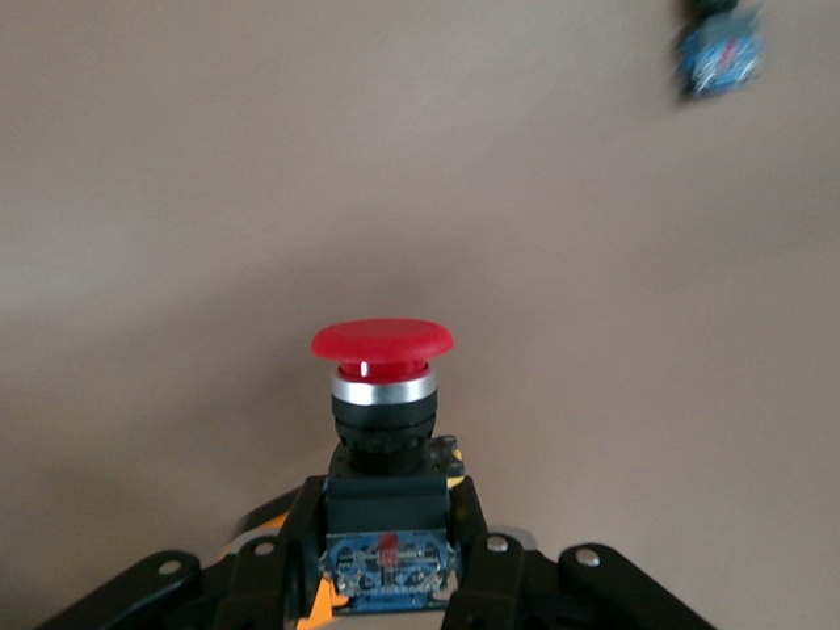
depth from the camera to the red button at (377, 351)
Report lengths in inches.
5.0
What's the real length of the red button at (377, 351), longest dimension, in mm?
36
